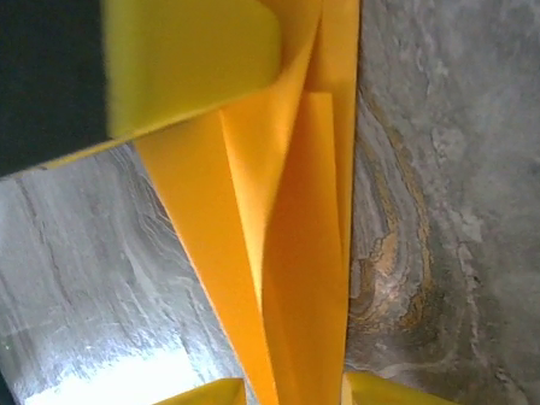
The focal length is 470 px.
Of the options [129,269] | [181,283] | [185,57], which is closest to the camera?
[185,57]

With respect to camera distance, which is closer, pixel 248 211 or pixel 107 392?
pixel 248 211

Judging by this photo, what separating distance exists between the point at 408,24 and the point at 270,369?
0.09 meters

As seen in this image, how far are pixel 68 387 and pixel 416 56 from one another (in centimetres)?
26.2

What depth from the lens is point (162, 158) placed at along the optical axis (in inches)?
6.02

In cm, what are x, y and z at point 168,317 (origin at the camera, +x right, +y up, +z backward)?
(-3.7, -4.2, -17.0)

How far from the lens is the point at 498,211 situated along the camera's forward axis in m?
0.08

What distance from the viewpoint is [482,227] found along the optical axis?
8.2 centimetres

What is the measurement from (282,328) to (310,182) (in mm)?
36

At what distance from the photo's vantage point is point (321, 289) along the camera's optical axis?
0.350ft

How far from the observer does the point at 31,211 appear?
0.867 feet

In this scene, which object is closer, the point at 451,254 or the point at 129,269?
the point at 451,254

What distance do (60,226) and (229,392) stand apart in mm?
182

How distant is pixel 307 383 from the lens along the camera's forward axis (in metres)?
0.11

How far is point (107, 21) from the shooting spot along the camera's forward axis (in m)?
0.08

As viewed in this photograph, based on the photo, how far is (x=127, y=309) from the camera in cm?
19.4

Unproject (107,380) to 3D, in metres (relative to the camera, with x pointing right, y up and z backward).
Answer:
(-0.076, -0.084, -0.220)

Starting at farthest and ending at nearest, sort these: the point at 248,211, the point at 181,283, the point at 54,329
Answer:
the point at 54,329
the point at 181,283
the point at 248,211

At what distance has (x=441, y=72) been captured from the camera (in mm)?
84

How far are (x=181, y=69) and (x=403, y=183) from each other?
0.05 meters

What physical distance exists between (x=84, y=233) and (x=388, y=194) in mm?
161

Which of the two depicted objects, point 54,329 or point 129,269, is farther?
point 54,329

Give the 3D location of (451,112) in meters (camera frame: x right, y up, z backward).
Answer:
(0.033, 0.016, -0.084)
